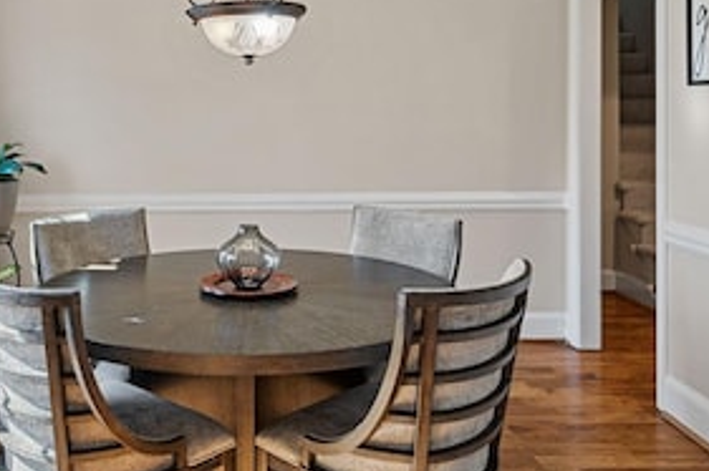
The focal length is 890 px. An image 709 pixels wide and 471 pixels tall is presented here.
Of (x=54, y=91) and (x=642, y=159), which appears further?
(x=642, y=159)

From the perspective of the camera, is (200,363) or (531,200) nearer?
(200,363)

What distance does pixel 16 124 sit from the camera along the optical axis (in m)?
4.81

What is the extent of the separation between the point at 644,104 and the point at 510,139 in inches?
88.7

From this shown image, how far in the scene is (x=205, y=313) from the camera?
2691mm

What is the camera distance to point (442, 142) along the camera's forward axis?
17.3 ft

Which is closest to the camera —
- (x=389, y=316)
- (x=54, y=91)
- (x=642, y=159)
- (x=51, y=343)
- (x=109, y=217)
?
(x=51, y=343)

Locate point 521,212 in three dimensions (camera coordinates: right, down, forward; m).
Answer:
(0.93, -0.15, 5.39)

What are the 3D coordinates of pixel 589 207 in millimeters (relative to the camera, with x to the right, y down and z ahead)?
(1286, -179, 5302)

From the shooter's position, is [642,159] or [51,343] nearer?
[51,343]

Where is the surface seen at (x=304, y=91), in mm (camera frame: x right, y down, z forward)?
(-290, -825, 5079)

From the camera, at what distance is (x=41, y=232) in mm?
3392

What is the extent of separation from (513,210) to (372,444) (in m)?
3.24

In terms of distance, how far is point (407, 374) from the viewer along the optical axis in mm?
2225

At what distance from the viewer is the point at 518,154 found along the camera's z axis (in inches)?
210

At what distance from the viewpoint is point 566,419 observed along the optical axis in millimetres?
4181

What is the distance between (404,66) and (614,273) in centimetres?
273

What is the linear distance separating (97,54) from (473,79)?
2.16 metres

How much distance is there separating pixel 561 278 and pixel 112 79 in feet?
9.27

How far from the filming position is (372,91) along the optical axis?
5.15 metres

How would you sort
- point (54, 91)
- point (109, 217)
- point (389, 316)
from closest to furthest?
1. point (389, 316)
2. point (109, 217)
3. point (54, 91)

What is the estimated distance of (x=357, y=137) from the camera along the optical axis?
5174mm

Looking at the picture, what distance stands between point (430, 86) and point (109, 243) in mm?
2293
